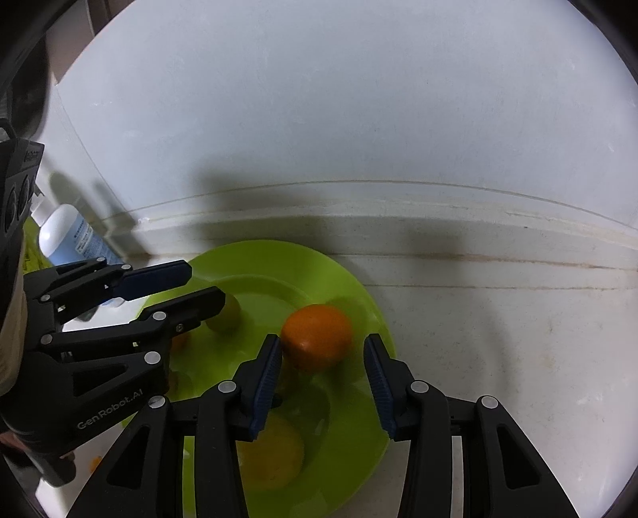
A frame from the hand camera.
Q1. Between point x=351, y=120 and point x=261, y=254, which is at greater depth?
A1. point x=261, y=254

Q2. distance from point x=305, y=189 to point x=488, y=154, in mm?
A2. ~135 millimetres

Q3. Depth of point x=209, y=344 from the viewer, in mm?
A3. ~171 millimetres

Q4. dist point x=506, y=350 to point x=306, y=71, in mm?
A4. ~225 millimetres

Q5. What is the distance between the camera and point x=488, y=154, in mm?
A5. ~123 millimetres

